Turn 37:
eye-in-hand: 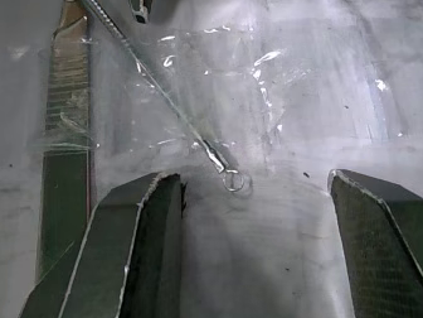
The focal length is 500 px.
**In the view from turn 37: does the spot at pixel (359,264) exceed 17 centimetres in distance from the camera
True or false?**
False.

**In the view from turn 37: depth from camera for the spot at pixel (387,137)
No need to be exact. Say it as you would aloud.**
Eleven centimetres.

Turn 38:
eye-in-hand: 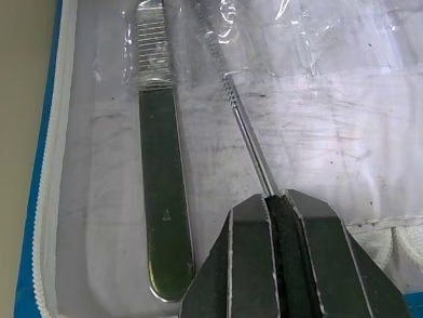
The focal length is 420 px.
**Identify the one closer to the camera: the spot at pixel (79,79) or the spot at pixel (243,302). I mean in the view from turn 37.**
The spot at pixel (243,302).

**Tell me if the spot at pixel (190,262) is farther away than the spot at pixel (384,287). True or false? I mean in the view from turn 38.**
True.

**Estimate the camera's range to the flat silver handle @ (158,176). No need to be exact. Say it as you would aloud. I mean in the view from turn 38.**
Eleven centimetres.

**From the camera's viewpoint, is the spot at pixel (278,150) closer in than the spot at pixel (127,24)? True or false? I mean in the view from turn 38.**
True.

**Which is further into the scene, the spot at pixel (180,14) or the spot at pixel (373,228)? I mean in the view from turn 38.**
The spot at pixel (180,14).

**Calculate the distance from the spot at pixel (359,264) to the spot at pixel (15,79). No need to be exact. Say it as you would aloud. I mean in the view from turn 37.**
Nine centimetres.

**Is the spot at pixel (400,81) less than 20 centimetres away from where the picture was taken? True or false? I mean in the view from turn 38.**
True.

